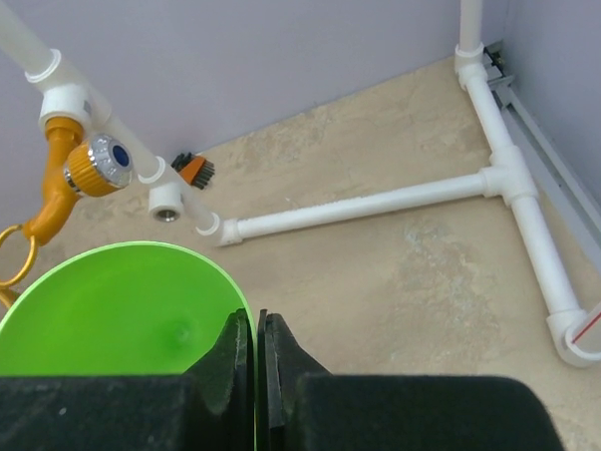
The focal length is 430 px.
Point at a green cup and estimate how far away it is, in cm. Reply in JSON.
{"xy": [123, 313], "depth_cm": 15.5}
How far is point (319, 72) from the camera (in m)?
0.60
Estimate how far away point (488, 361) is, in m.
0.42
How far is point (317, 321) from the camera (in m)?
0.50
